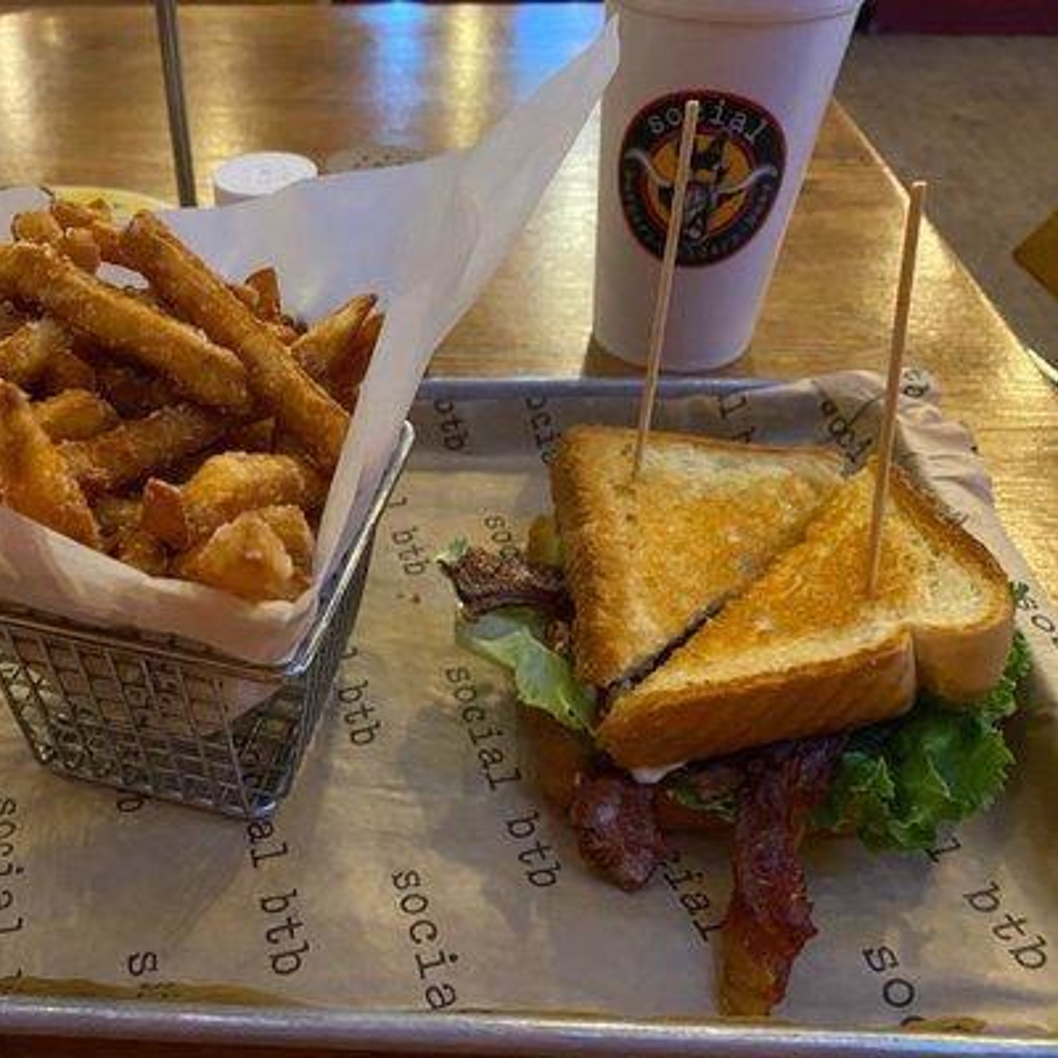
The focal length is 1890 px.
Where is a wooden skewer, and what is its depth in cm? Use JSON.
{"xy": [892, 392], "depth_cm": 48.2}
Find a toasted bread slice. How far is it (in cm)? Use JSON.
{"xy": [826, 638], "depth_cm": 50.3}
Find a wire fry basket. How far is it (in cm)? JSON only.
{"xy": [167, 694], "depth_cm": 47.3}
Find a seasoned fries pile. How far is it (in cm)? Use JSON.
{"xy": [112, 390], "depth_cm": 48.2}
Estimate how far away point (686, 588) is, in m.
0.538
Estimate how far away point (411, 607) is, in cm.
57.1
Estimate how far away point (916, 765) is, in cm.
48.7
